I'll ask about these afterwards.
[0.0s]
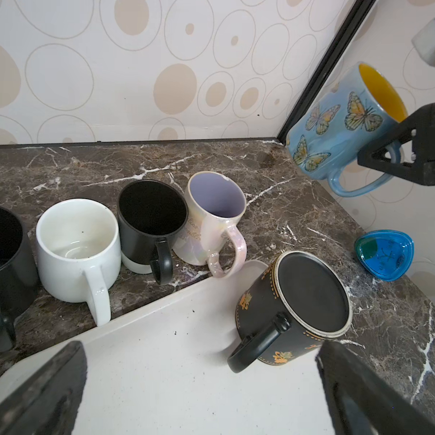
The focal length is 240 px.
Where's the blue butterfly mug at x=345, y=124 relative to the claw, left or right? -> right
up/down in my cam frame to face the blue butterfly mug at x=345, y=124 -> up
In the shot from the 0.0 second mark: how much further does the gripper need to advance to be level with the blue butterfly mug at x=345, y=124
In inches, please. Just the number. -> 8.8
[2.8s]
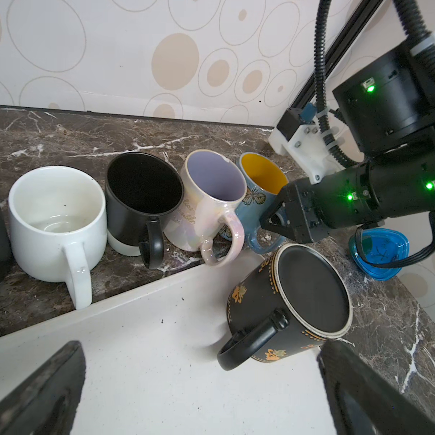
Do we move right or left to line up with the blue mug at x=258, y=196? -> right
